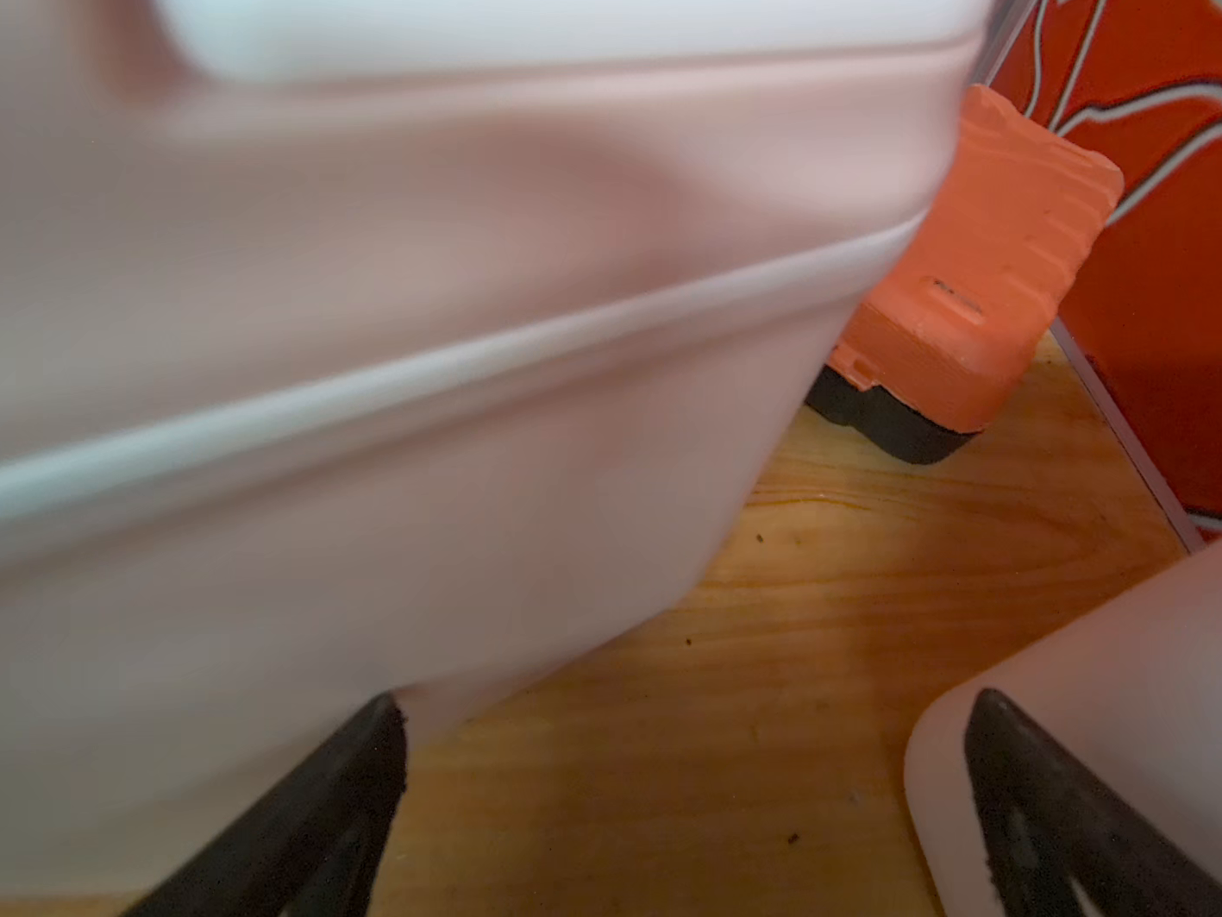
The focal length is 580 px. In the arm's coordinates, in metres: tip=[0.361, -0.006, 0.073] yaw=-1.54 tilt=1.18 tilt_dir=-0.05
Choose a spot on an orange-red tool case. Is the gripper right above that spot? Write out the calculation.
Orange-red tool case: pixel (979, 266)
Spot straight below the gripper: (642, 791)
Gap right in the image ≈ 0.101 m
Gap up in the image ≈ 0.142 m
Image right, in the arm's axes = (cos(yaw), sin(yaw)) = (cos(-1.54), sin(-1.54)) = (0.031, -1.000)
Image up, in the arm's axes = (-sin(yaw), cos(yaw)) = (1.000, 0.031)
Move = gap right × image right + gap up × image up = 0.101 × (0.031, -1.000) + 0.142 × (1.000, 0.031) = (0.145, -0.097) m
Target = tip + move = (0.361, -0.006) + (0.145, -0.097) = (0.506, -0.103) m
Length of the move = √(0.145² + (-0.097)²) = 0.174 m
Lined up (within 0.02 m)? 0.174 ≥ 0.02, so no
